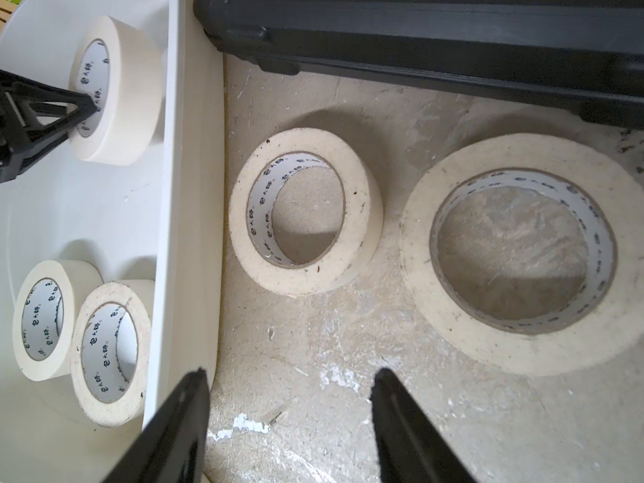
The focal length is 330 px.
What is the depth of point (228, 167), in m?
0.322
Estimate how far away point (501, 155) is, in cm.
18.6
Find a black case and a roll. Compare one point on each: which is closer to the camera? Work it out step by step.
Black case: at (591, 10), depth ≈ 14.2 cm
Roll: at (299, 150), depth ≈ 24.7 cm
Depths: 14.2 < 24.7
Answer: black case
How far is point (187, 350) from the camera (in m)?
0.236
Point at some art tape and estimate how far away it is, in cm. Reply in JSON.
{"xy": [118, 61], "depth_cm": 27.1}
